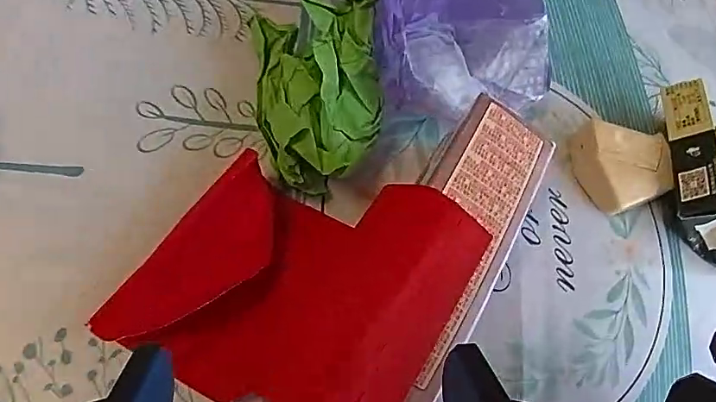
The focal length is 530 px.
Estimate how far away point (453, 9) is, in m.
0.203
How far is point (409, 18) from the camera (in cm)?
19.4
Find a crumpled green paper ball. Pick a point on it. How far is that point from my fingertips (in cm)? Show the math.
Where the fingertips would meet: at (305, 363), depth: about 13.1 cm
Crumpled green paper ball: at (321, 95), depth: about 19.4 cm
Ahead = object depth - fingertip depth = 19.4 - 13.1 = 6.3 cm
Right of the fingertips: about 0.6 cm
Down from the fingertips: about -8.3 cm
Straight-line distance = sqrt(ahead^2 + right^2 + down^2) = sqrt(6.3^2 + 0.6^2 + (-8.3)^2) = 10.4 cm
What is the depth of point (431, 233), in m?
0.165
